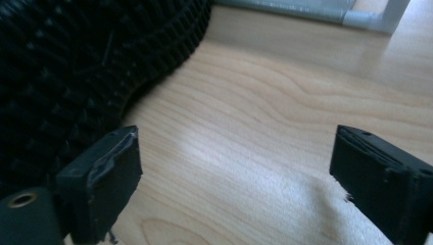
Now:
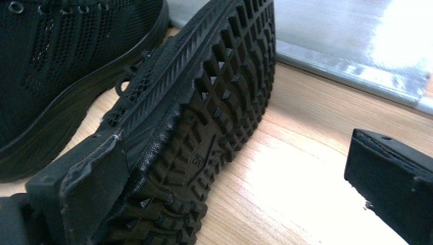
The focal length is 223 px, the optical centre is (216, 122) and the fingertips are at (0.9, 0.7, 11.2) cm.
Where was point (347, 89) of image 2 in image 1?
[280, 17]
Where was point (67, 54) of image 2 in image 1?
out of view
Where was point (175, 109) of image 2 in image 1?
out of view
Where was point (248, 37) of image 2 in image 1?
out of view
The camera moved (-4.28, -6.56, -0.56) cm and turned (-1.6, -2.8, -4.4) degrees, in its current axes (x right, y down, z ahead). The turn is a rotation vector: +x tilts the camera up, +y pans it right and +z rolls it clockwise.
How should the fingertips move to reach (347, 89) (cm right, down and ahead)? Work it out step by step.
Same point in image 1: (280, 17)
Lens distortion: small
Without the rotation = (280, 17) rotated by (1.6, 2.8, 4.4) degrees = (301, 13)
Disparity in y = 13 - 89 = -76 px
Pixels from centre = 13 - 122 = -109 px
Depth = (focal length * move down - pixels from centre * move ahead) / disparity = (223 * (-6.56) - (-109) * (-0.56)) / (-76) = (-1462.88 - 61.04) / (-76) = -1523.92 / (-76) = 20.1 cm
Right of the camera ~ 12.0 cm
Down from the camera ~ -3.0 cm
Offset = (right, down, depth) - fingertips = (12.0, -3.0, 20.1) - (0.9, 0.7, 11.2) = (11.1, -3.7, 8.9) cm
Would the fingertips close on that exact spot? no
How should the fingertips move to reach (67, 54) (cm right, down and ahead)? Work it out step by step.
Same point in image 1: out of view, so can't triangulate
Estimated depth ~ 21.1 cm
Right of the camera = (x - centre x) * depth / focal length = (67 - 216) * 21.1 / 223 = -14.1 cm
Down from the camera = (y - centre y) * depth / focal length = (54 - 122) * 21.1 / 223 = -6.4 cm
Offset = (right, down, depth) - fingertips = (-14.1, -6.4, 21.1) - (0.9, 0.7, 11.2) = (-15.0, -7.1, 9.9) cm
Would the fingertips close on that exact spot? no
